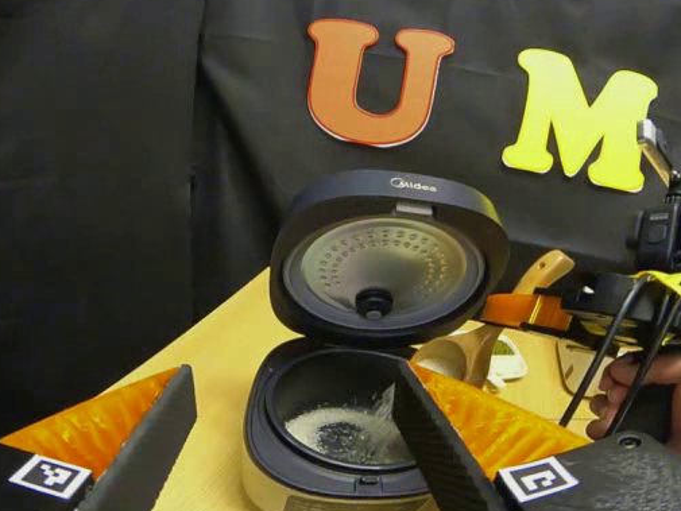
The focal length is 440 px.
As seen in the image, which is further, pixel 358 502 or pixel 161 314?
pixel 161 314

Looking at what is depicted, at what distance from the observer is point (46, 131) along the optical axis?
637mm

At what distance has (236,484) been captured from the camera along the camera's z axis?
16.15 inches

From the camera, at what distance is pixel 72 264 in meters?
0.800

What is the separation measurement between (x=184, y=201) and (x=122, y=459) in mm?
991

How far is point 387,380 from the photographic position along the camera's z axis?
502 mm

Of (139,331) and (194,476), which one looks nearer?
(194,476)

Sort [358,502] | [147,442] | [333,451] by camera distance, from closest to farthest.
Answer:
[147,442] < [358,502] < [333,451]

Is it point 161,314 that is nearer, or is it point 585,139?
point 585,139

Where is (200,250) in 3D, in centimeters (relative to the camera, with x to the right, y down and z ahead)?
(-36.3, -0.9, 108.1)

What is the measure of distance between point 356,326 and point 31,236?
2.206ft

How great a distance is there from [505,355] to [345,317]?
15.50 inches

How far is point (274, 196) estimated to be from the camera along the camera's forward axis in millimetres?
973

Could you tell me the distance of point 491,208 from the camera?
0.348m

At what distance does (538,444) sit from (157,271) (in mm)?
1041

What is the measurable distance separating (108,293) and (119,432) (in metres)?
0.941

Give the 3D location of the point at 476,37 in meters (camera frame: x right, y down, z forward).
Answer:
(0.298, -0.504, 0.759)

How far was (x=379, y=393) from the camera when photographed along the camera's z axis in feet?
1.681

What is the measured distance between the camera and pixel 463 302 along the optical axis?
1.462 ft

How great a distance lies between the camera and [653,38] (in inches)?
25.17

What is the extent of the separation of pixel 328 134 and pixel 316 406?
0.649 m

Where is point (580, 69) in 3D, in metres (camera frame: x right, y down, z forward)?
(0.522, -0.418, 0.729)

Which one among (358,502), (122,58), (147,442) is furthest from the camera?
(122,58)
